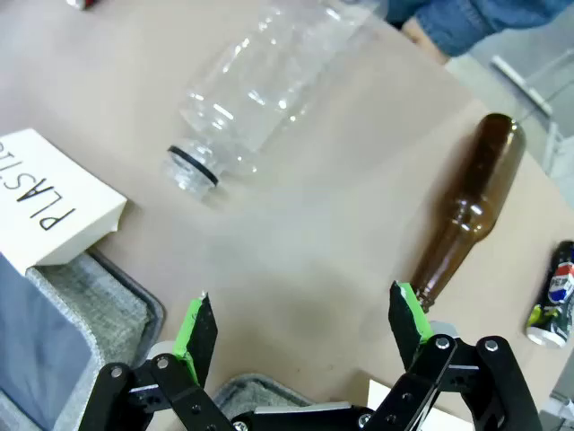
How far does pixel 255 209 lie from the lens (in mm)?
254

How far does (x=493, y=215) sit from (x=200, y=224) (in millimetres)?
233

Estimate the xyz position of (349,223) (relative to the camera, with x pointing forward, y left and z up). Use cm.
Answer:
(26.1, -5.0, -0.1)

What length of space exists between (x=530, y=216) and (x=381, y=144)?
0.634ft

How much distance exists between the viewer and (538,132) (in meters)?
1.334

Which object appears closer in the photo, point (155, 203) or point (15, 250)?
point (15, 250)

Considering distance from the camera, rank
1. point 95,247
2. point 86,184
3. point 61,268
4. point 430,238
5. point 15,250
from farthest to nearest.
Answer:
point 430,238 → point 95,247 → point 86,184 → point 61,268 → point 15,250

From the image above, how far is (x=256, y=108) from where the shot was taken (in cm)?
26.2

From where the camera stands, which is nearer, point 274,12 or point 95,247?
point 95,247

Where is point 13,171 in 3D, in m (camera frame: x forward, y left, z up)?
(0.168, 0.190, 0.035)

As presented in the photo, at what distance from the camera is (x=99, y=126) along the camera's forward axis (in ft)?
0.804

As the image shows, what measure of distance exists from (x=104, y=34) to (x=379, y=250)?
335 millimetres

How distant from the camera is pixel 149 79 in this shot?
254mm

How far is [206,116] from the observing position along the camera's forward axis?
257mm

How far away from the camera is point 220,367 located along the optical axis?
0.781 feet

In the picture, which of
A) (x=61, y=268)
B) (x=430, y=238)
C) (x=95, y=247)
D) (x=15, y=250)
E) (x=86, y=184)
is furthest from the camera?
(x=430, y=238)

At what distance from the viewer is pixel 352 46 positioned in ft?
0.918

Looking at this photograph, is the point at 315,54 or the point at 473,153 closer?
the point at 473,153

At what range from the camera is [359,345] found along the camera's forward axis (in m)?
0.252

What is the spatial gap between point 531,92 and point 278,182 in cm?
180.8

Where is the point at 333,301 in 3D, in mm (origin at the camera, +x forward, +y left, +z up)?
(254, -36, -63)

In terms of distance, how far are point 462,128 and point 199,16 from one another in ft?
0.921

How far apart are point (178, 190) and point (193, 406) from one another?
0.649 feet
